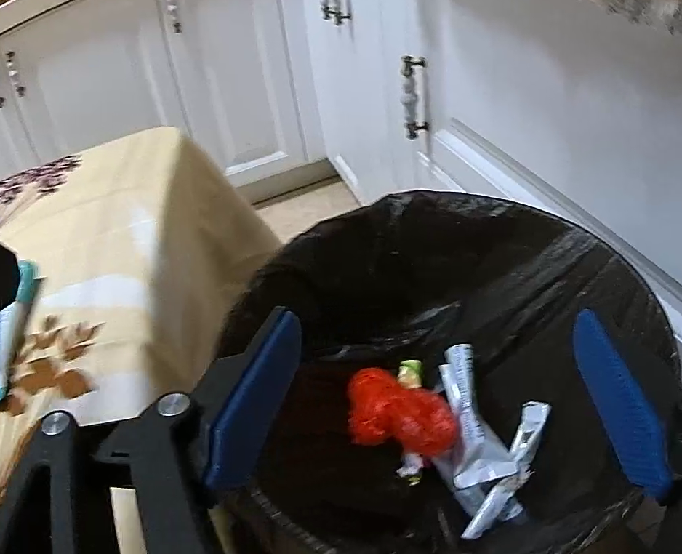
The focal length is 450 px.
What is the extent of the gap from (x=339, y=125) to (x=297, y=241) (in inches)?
29.88

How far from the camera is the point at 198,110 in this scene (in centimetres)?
105.7

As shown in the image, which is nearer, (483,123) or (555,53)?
(555,53)

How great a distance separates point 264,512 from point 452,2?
478 mm

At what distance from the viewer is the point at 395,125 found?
26.93 inches

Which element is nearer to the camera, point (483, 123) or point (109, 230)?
point (109, 230)

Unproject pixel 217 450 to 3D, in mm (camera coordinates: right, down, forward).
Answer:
(-24, 32, 76)

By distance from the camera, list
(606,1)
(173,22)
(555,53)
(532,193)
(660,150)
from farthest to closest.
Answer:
(173,22), (532,193), (555,53), (660,150), (606,1)

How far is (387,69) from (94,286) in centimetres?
56.4

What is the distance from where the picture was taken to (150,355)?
18.1 centimetres

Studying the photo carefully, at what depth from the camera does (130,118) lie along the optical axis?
1000 mm

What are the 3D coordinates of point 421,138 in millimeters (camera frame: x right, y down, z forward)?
(111, -196, 606)

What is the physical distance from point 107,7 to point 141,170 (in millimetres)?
834

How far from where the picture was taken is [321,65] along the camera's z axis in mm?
978

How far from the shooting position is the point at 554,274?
0.29 meters

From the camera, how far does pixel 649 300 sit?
0.23m

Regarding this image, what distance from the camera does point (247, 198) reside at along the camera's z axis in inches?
50.62

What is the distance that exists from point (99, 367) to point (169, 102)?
3.330 ft

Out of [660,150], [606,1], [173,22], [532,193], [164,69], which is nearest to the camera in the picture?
[606,1]

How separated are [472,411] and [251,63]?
3.304 feet

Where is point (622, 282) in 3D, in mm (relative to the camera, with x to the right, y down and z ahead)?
(180, 9, 250)

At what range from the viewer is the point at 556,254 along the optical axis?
291 mm

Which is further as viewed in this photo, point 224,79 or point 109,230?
point 224,79
